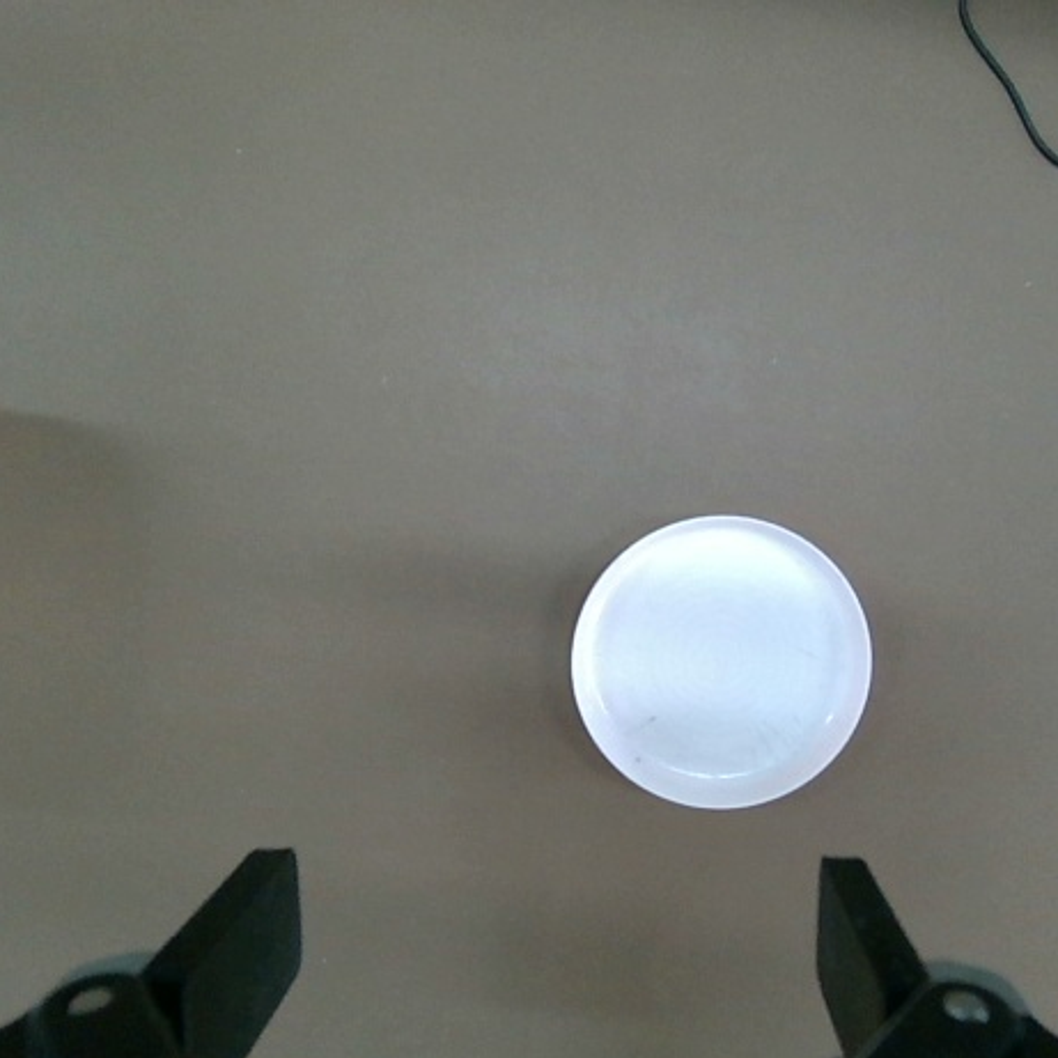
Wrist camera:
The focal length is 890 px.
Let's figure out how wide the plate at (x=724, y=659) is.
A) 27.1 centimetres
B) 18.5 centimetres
B)
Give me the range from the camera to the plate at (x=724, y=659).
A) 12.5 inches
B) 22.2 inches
B)
